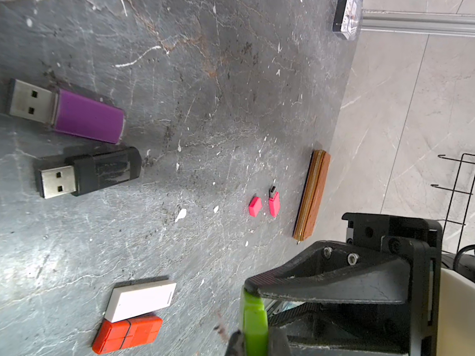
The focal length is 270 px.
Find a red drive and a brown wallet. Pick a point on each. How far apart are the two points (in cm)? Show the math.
Red drive: pixel (127, 335), depth: about 18.0 cm
Brown wallet: pixel (312, 196), depth: about 59.2 cm
Offset across the image: about 22.2 cm
Depth offset = 59.2 - 18.0 = 41.2 cm
Straight-line distance = sqrt(offset across the image^2 + depth offset^2) = sqrt(22.2^2 + 41.2^2) = 46.8 cm
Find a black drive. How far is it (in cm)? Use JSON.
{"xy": [93, 173], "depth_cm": 12.9}
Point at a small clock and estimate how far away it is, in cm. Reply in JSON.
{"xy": [347, 13], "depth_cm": 48.0}
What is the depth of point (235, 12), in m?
0.21
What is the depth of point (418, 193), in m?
0.76
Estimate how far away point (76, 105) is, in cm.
11.4
